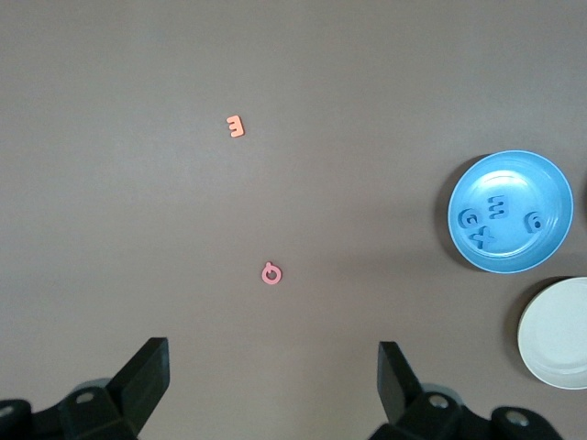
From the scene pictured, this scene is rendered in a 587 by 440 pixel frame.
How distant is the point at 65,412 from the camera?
101mm

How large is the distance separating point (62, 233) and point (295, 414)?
0.53 meters

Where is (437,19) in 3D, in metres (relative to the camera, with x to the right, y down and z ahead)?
(0.222, -0.320, 0.552)

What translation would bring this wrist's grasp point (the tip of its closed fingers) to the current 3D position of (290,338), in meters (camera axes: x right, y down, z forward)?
(0.000, 0.141, 0.465)

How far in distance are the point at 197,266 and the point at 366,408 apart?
39.9 cm

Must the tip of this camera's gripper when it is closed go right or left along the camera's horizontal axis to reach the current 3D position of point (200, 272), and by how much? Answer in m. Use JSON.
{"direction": "left", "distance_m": 0.156}

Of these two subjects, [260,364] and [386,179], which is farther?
[260,364]

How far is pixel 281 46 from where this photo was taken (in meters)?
0.56

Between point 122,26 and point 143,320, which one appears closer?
point 122,26

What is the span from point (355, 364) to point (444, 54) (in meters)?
0.54

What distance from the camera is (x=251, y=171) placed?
591mm

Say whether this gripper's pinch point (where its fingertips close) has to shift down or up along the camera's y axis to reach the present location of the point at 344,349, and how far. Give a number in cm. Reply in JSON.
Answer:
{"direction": "down", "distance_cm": 16.1}

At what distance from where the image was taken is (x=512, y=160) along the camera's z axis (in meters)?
0.57

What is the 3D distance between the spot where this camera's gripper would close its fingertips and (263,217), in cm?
44.5

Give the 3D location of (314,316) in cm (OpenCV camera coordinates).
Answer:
(3.1, 16.3, 62.3)

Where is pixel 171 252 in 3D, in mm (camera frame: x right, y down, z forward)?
(-216, 49, 612)

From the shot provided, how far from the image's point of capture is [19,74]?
57.5 cm

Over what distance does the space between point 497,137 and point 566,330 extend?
1.171ft

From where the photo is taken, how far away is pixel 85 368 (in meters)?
0.65

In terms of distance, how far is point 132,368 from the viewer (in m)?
0.12

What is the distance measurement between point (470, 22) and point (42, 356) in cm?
92.8

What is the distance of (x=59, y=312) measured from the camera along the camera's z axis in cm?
63.1

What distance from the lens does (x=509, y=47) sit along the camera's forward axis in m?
0.56

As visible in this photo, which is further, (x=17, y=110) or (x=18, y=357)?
(x=18, y=357)

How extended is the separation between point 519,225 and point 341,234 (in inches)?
11.67
